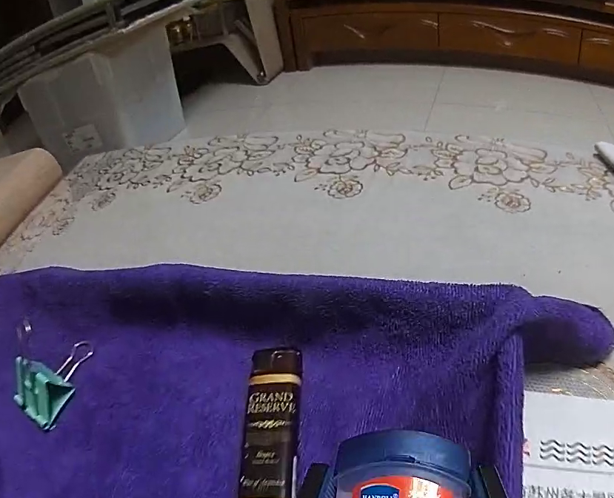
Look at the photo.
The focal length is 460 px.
Question: How much distance separates the camera from the surface at x=240, y=18?
Answer: approx. 1811 millimeters

Question: Determine the distance from the surface at x=387, y=58 to the surface at x=454, y=243.
Answer: approx. 1775 millimeters

Question: Estimate the real-world distance between the surface at x=549, y=257 and the surface at x=240, y=18.
Answer: approx. 1938 millimeters

Question: Estimate the distance from the camera to the surface at x=439, y=227.
Answer: approx. 264 millimeters

Question: Is the surface at x=387, y=58 or is the surface at x=454, y=243 the farther one from the camera?
Answer: the surface at x=387, y=58

Question: Find the distance between the surface at x=54, y=389 and the camera.
Answer: approx. 206 millimeters

Question: Is the surface at x=120, y=229 more than 180 millimeters from where the picture was taken? (yes/no)
Answer: yes

